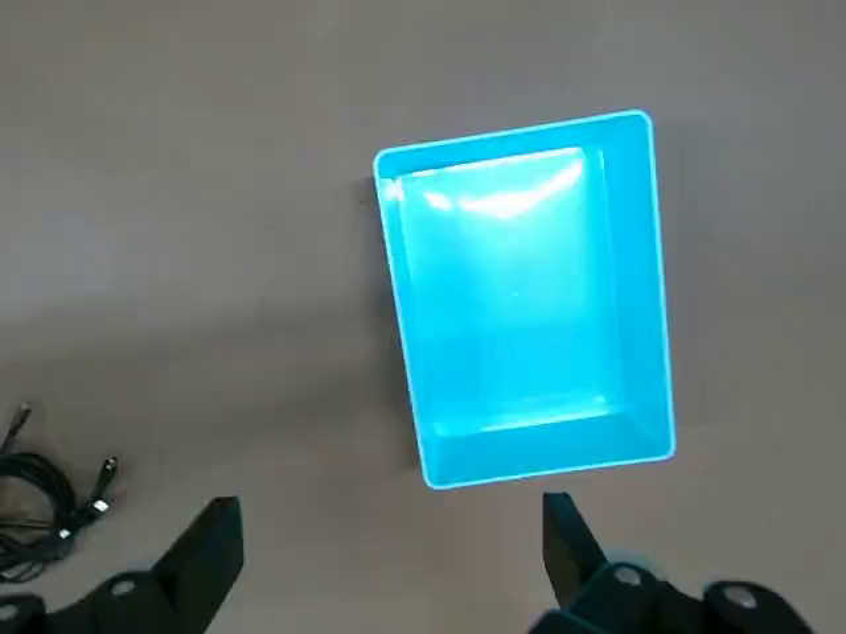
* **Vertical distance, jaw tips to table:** 16.2 in.
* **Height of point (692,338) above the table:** 0.0 in.
